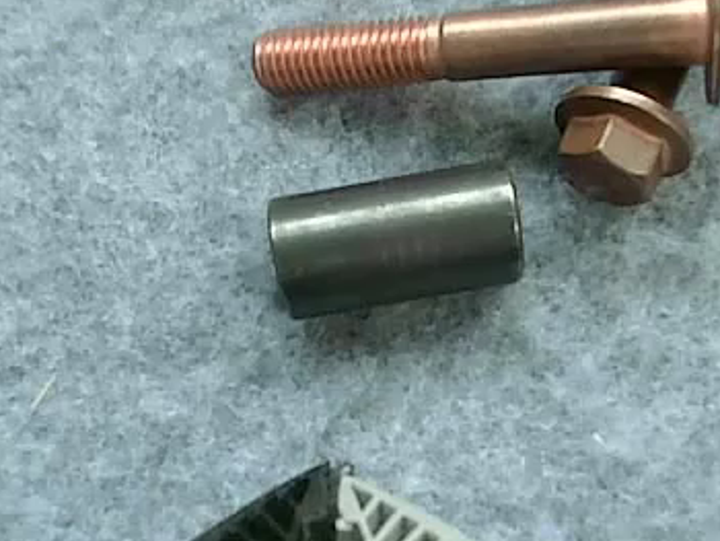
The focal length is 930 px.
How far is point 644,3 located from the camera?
0.13m

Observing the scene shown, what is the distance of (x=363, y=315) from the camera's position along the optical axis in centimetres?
14.1

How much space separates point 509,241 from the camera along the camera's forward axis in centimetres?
12.7

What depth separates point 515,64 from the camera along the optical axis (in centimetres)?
13.4

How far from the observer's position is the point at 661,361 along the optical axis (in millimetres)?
136

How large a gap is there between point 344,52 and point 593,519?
77mm

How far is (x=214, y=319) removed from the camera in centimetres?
14.3

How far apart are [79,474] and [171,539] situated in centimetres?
1.7

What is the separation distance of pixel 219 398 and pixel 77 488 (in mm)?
25

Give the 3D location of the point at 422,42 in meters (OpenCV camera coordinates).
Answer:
(0.009, -0.032, 0.136)

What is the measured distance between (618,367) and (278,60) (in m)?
0.07

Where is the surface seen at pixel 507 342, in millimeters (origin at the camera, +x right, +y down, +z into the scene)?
(22, 11, 139)

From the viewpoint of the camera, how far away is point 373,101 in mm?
148

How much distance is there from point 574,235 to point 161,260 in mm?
64

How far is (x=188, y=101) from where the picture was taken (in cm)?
15.0

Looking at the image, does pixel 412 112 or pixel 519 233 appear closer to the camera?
pixel 519 233

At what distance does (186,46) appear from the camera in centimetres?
15.2

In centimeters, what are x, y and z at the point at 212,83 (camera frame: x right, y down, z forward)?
(-2.3, -2.9, 15.0)

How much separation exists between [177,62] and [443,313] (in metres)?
0.06
